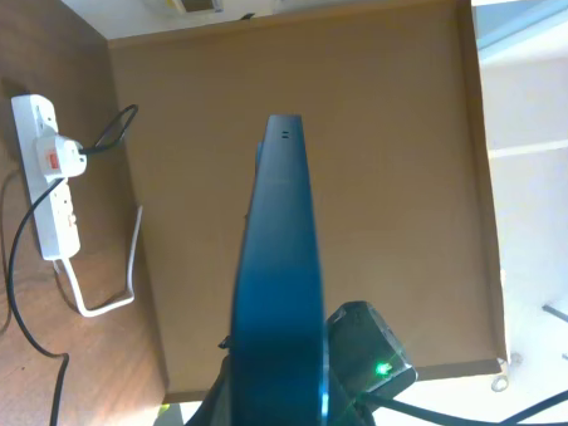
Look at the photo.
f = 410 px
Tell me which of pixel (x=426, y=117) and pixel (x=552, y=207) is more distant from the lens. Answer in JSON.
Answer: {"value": "pixel (x=552, y=207)"}
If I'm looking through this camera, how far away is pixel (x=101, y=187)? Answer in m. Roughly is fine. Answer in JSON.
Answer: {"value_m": 0.7}
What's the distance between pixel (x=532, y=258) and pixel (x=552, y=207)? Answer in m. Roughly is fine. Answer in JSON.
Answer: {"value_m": 0.3}
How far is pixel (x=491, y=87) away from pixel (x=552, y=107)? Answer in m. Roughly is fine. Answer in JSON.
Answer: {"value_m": 0.3}
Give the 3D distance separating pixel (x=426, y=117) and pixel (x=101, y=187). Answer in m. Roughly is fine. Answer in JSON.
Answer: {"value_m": 0.7}
